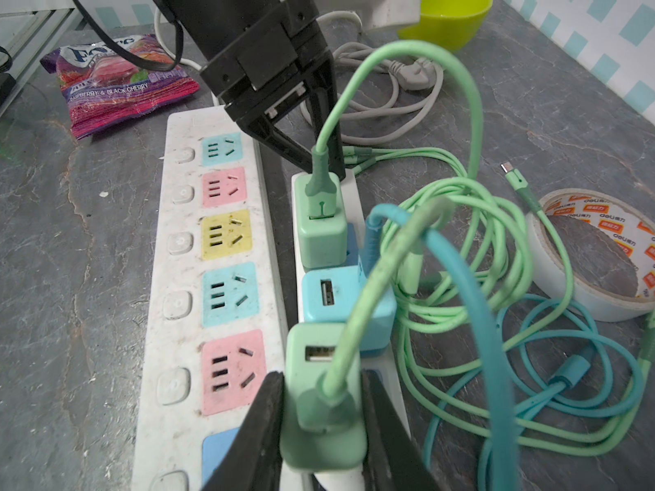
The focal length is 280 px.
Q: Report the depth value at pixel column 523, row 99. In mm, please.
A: 314
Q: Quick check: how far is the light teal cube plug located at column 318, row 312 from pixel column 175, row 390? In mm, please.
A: 89
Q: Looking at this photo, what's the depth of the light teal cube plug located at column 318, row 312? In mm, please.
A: 121
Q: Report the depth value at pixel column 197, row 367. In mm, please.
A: 149
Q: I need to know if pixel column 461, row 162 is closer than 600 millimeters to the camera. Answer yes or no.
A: yes
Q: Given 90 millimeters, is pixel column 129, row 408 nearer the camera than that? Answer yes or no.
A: no
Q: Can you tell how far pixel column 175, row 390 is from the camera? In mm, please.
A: 142
